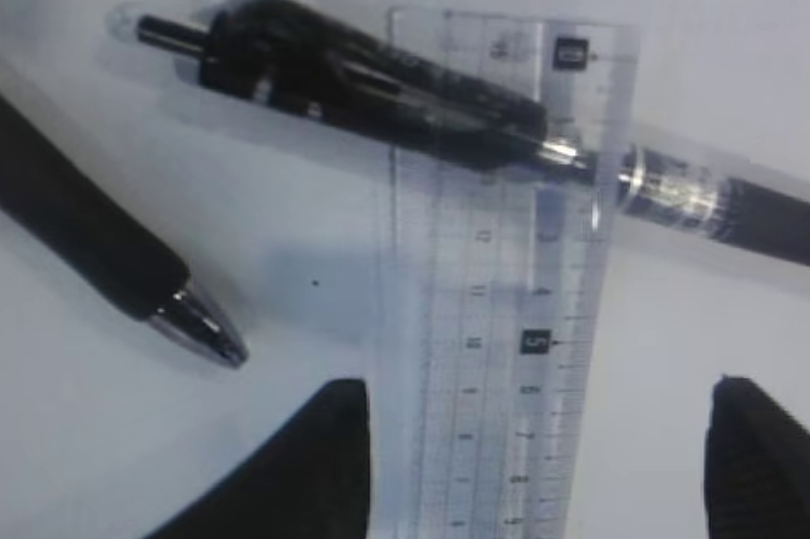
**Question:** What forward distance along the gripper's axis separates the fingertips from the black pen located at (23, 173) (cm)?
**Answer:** 0.9 centimeters.

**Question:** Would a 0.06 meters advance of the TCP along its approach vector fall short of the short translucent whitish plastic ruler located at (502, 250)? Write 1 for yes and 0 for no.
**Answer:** 0

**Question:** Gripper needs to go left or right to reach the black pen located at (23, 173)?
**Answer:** Left.

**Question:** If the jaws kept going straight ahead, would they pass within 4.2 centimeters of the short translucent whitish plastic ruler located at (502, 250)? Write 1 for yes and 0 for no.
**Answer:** 1

